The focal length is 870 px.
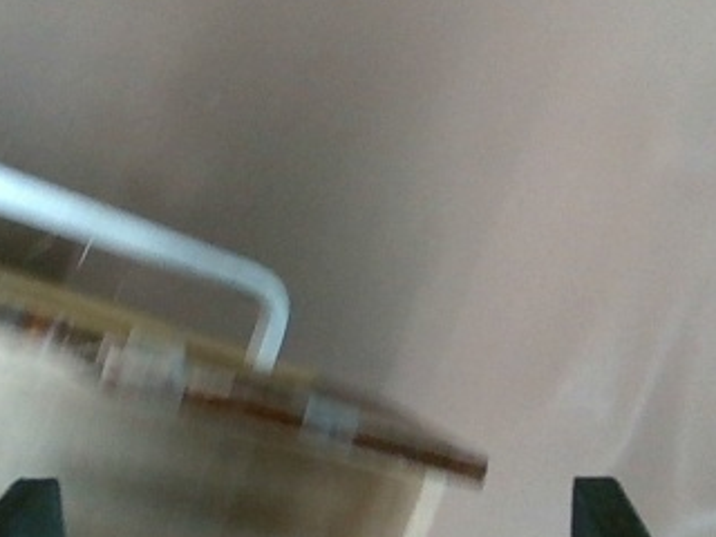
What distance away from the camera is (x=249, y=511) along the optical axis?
35.2 cm

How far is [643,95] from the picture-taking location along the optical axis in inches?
22.46

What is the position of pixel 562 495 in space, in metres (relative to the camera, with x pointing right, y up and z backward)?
(0.138, -0.153, -0.592)

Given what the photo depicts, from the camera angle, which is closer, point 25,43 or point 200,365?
point 200,365

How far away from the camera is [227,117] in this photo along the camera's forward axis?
456 mm

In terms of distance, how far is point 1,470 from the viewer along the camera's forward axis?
1.056 feet

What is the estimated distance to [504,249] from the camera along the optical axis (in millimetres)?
542

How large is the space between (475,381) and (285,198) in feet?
0.57

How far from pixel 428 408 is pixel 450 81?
7.79 inches

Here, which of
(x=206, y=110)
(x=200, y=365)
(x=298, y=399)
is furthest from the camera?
(x=206, y=110)

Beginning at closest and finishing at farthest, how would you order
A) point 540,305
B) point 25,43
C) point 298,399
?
point 298,399, point 25,43, point 540,305

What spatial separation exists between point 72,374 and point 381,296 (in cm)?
22.4

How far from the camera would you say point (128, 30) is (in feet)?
1.40

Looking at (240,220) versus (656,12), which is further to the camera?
(656,12)

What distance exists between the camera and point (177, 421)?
341 mm

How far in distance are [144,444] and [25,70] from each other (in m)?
0.19

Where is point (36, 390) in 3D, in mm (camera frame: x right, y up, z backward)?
(-119, -45, -323)

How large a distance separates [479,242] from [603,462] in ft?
0.62

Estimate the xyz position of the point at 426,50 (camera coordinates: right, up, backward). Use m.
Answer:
(0.039, 0.127, -0.498)

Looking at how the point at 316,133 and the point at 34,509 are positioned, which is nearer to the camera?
the point at 34,509

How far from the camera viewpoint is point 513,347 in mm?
557

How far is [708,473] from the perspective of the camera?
2.125 ft

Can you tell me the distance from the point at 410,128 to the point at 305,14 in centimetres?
9.0
